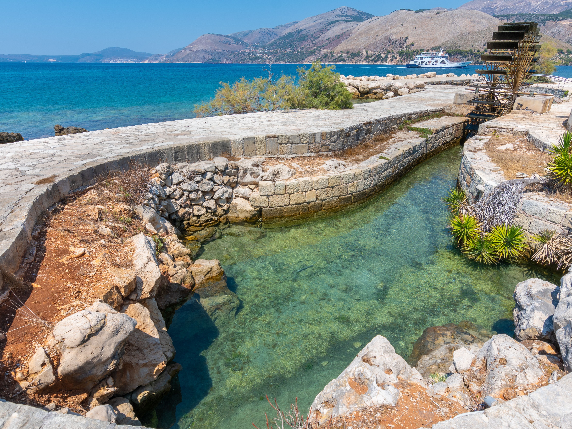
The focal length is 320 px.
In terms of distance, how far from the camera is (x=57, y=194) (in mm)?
5212

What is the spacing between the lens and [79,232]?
4649 mm

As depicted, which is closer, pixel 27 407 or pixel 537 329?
pixel 27 407

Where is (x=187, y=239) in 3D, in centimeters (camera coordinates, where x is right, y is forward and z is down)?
(-221, 717, 56)

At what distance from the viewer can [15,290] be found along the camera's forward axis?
10.6 ft

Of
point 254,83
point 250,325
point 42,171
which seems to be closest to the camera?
point 250,325

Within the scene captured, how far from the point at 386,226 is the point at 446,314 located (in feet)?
9.58

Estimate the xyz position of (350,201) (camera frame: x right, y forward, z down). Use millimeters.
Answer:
(1755, 8786, -363)

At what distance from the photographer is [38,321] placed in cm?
296

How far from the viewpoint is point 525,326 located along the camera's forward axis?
3.82 m

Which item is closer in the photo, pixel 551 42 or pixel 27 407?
pixel 27 407

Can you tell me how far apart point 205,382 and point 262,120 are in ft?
28.0

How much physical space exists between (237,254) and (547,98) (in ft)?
46.8

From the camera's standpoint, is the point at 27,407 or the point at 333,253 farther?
the point at 333,253

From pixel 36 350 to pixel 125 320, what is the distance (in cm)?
70

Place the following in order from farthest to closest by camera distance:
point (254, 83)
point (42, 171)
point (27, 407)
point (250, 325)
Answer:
point (254, 83)
point (42, 171)
point (250, 325)
point (27, 407)

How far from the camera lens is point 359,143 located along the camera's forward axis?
10431 mm

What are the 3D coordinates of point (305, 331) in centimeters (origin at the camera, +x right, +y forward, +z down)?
(29, 478, 173)

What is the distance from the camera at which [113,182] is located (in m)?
6.18

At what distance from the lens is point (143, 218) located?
5961 mm

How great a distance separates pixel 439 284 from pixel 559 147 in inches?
164

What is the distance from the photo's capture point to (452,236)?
7211 mm

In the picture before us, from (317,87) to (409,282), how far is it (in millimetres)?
10299
